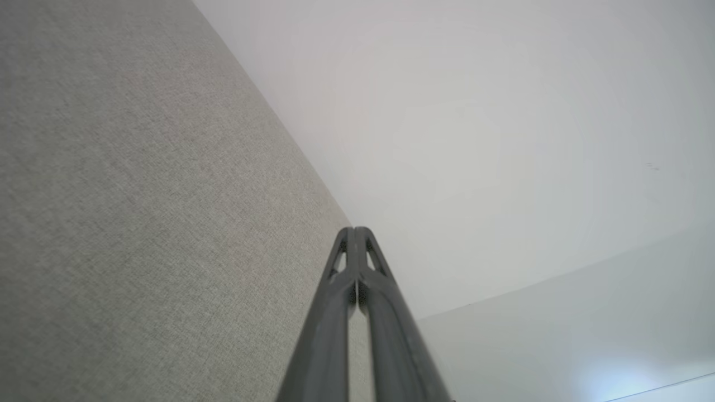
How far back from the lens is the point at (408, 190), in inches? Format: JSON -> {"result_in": 26.6}
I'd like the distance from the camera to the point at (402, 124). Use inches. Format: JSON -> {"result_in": 23.6}
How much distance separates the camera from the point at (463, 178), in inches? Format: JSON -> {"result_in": 25.7}
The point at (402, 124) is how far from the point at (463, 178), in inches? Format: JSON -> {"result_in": 7.8}
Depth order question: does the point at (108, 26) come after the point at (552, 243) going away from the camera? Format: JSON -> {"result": false}
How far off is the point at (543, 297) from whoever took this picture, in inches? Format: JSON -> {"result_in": 31.8}
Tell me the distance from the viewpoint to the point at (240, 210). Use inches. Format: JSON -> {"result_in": 9.7}
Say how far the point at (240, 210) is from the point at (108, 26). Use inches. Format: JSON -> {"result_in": 7.4}
